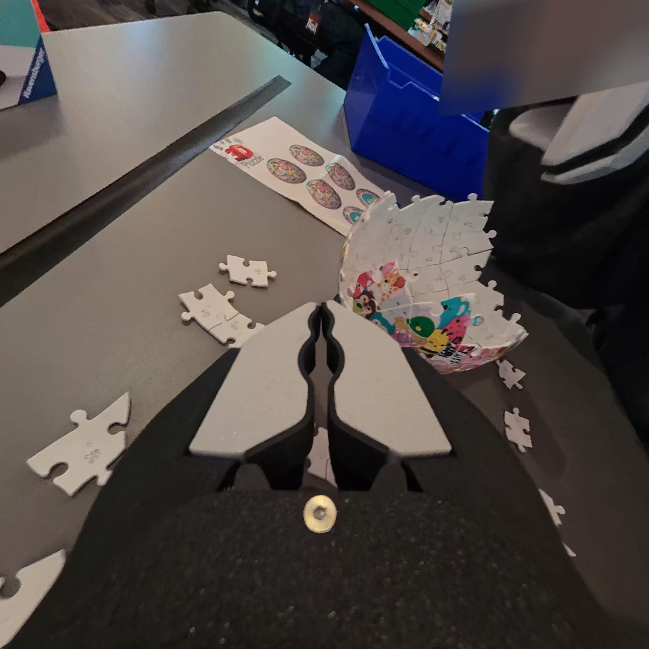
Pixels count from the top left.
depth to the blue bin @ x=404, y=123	37.6 cm
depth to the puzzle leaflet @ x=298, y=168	32.3 cm
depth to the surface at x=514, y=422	24.5 cm
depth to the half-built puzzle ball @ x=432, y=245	21.6 cm
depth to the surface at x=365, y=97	38.6 cm
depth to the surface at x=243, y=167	28.1 cm
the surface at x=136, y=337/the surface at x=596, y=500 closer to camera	The surface at x=136, y=337
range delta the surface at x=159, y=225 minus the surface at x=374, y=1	-95.1 cm
